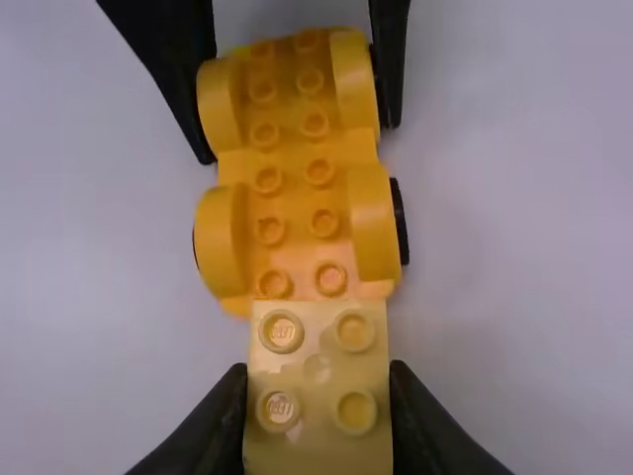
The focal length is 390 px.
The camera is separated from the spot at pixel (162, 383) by 0.131 meters.
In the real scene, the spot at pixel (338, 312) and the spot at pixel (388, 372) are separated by 0.018 meters, point to point.
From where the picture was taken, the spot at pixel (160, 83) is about 0.114 meters away.
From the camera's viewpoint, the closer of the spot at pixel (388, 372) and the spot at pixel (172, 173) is the spot at pixel (388, 372).
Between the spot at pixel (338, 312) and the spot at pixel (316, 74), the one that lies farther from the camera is the spot at pixel (316, 74).
